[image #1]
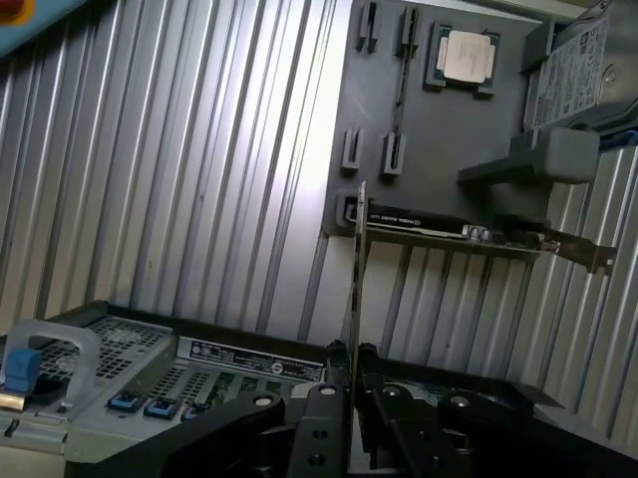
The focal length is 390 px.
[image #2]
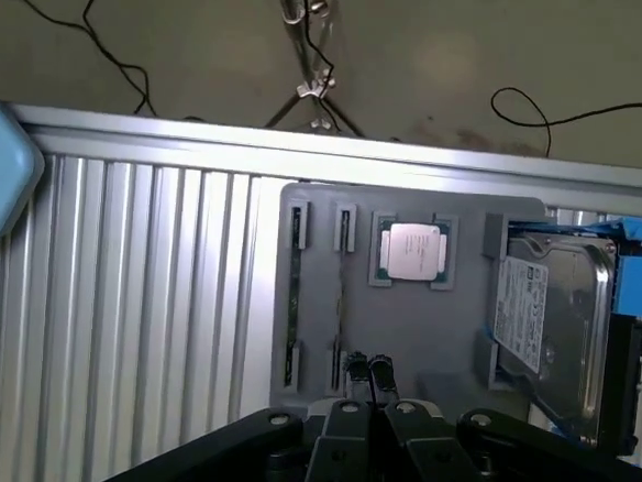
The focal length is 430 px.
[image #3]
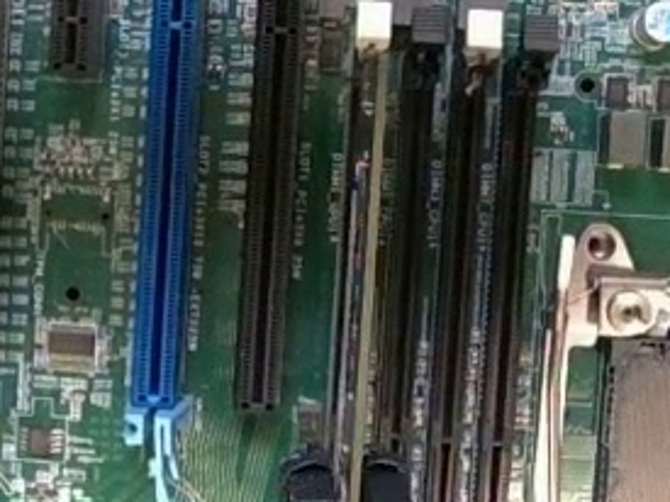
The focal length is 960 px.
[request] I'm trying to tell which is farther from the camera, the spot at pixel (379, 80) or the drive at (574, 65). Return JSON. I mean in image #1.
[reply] {"estimate": "spot at pixel (379, 80)"}
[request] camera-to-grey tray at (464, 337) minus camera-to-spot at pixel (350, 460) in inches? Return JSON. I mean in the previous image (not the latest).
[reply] {"estimate_in": 10.0}
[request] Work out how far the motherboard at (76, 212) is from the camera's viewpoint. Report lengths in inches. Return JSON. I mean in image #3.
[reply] {"estimate_in": 7.7}
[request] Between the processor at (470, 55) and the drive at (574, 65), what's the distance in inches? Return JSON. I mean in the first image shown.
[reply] {"estimate_in": 3.3}
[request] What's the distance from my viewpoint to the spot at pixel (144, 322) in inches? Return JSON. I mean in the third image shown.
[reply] {"estimate_in": 7.4}
